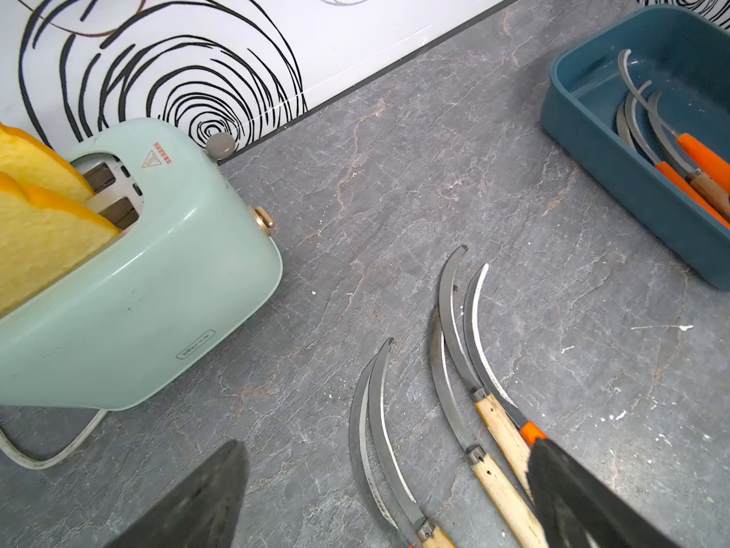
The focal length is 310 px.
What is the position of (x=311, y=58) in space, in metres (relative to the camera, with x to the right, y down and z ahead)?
(-0.077, -0.298, 0.462)

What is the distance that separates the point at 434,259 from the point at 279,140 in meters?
0.28

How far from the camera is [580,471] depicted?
0.07m

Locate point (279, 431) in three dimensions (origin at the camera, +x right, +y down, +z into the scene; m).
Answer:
(-0.085, 0.149, 0.317)

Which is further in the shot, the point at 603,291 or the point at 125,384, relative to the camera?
the point at 603,291

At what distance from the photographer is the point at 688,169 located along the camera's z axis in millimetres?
362

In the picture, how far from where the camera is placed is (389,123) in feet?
1.50

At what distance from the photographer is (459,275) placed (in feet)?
1.18

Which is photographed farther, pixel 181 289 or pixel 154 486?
pixel 154 486

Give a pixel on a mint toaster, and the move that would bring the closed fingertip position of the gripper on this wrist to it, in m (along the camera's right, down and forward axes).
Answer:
(141, 284), offset (-0.165, -0.044, 0.136)

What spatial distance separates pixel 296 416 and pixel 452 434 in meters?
0.16

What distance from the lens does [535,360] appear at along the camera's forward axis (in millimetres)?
315

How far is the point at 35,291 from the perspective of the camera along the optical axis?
216 millimetres

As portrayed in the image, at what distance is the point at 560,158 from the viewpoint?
40.6 centimetres

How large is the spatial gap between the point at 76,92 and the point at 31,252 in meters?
0.26

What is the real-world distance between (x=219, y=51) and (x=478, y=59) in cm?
38.5

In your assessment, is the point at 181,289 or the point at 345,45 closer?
the point at 181,289

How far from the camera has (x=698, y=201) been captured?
34.1 centimetres
